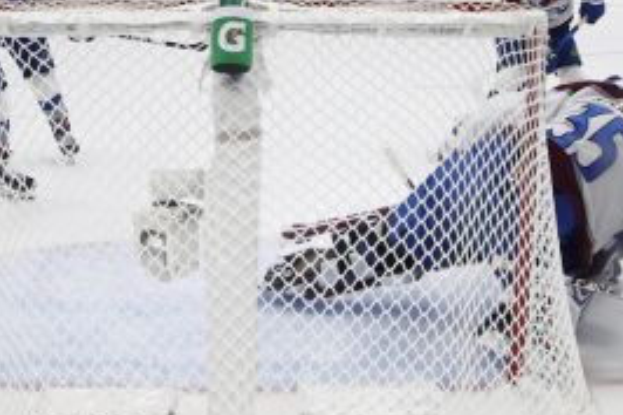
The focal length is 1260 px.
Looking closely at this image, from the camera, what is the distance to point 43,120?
569cm

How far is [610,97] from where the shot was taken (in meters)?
3.73

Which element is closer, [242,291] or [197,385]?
[242,291]

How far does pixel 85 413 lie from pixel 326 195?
287 cm

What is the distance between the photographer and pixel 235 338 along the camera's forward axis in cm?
254

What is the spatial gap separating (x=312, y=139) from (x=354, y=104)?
470 mm

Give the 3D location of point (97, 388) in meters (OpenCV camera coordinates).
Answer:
(-0.54, 0.45, 3.21)

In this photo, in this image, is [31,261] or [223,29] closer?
[223,29]

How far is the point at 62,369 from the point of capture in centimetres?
342

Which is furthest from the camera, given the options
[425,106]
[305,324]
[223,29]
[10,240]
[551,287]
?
[425,106]

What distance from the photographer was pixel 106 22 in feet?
8.57

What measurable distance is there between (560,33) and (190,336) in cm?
360

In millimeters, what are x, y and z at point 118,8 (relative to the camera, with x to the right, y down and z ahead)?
(-419, -432, 2728)

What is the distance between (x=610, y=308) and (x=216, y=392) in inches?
76.8

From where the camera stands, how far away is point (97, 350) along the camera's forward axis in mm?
3564

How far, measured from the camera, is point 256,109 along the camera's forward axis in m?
2.49

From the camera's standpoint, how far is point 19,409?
3.14 metres

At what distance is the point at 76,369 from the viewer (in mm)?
3447

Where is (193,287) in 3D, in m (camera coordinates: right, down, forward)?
(-0.38, 0.25, 4.05)

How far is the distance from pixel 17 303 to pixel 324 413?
4.80 ft

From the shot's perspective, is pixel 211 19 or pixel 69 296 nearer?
pixel 211 19

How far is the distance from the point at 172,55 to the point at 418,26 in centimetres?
124

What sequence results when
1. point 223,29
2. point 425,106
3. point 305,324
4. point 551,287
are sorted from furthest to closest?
point 425,106
point 305,324
point 551,287
point 223,29
